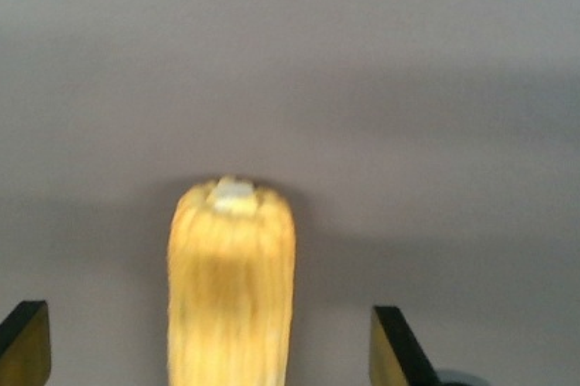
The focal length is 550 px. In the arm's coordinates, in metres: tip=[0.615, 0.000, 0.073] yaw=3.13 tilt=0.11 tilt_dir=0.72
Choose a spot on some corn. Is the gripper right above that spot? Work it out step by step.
Corn: pixel (234, 228)
Spot straight below the gripper: (228, 260)
Error right in the image ~ 0.002 m
Error up in the image ~ 0.011 m
Image right, in the arm's axes = (cos(yaw), sin(yaw)) = (cos(3.13), sin(3.13)) = (-1.000, 0.012)
Image up, in the arm's axes = (-sin(yaw), cos(yaw)) = (-0.012, -1.000)
Move = error right * image right + error up * image up = 0.002 * (-1.000, 0.012) + 0.011 * (-0.012, -1.000) = (-0.002, -0.011) m
Goal = tip + move = (0.615, 0.000) + (-0.002, -0.011) = (0.613, -0.011) m
Length of the move = sqrt((-0.002)**2 + (-0.011)**2) = 0.011 m
Lined up (within 0.02 m)? 0.011 < 0.02, so yes
